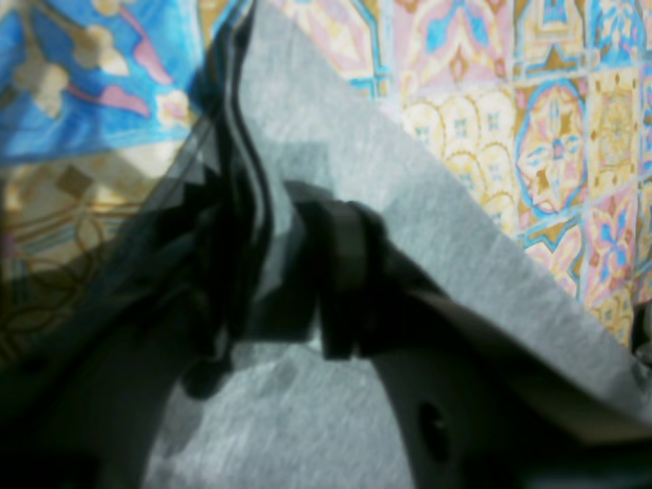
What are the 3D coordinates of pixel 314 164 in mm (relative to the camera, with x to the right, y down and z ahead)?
(-5, -31, 144)

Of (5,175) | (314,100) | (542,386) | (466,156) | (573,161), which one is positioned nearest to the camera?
(542,386)

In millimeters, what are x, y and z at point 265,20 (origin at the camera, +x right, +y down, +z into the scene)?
(-21, -77, 126)

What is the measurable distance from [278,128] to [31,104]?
0.244 ft

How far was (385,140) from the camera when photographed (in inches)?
6.25

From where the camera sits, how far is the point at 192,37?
11.5 cm

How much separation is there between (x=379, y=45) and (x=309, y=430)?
0.548 ft

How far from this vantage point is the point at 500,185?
8.63 inches

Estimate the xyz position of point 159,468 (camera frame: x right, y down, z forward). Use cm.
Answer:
(-5.8, 7.8, 12.1)

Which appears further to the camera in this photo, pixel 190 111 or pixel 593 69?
pixel 593 69

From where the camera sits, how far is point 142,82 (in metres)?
0.11

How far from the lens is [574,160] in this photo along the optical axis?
10.39 inches

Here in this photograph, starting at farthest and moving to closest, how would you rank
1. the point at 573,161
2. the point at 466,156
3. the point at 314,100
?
the point at 573,161
the point at 466,156
the point at 314,100

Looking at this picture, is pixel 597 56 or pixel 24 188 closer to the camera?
pixel 24 188

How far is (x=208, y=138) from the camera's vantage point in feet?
0.39

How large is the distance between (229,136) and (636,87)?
342 millimetres

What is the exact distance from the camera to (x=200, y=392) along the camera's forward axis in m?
0.12

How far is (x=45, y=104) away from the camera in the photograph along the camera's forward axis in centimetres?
9.4

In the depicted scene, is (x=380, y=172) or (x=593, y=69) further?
(x=593, y=69)

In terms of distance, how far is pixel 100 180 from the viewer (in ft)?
0.34

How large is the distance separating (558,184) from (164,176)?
9.70 inches

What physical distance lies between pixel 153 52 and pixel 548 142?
0.761ft
